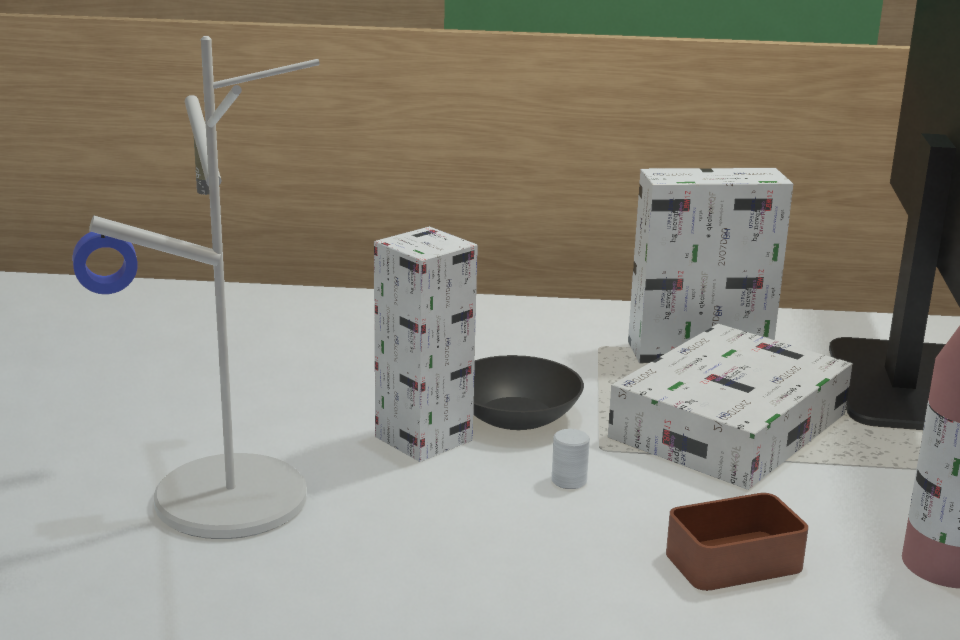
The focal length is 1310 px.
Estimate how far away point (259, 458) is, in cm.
124.9
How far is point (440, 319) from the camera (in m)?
1.238
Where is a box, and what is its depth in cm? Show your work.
Position in the image: (707, 254)
Edge pixels: (705, 330), (717, 168)
Size in pixels = √((717 − 705)² + (330 − 168)²) = 162 px
Actual size ≈ 18.3 cm
Distance from the camera = focal length × actual size / size in pixels = 1310 × 18.3 / 162 = 148.0 cm
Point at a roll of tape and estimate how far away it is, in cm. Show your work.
Position in the image: (109, 281)
Edge pixels: (73, 256), (135, 273)
Size in pixels = √((135 − 73)² + (273 − 256)²) = 64 px
Actual size ≈ 5.2 cm
Distance from the camera = focal length × actual size / size in pixels = 1310 × 5.2 / 64 = 106.4 cm
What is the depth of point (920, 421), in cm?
136.1
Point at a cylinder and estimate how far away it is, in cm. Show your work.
Position in the image: (570, 458)
Edge pixels: (569, 488), (572, 429)
Size in pixels = √((572 − 569)² + (488 − 429)²) = 59 px
Actual size ≈ 5.5 cm
Distance from the camera = focal length × actual size / size in pixels = 1310 × 5.5 / 59 = 122.1 cm
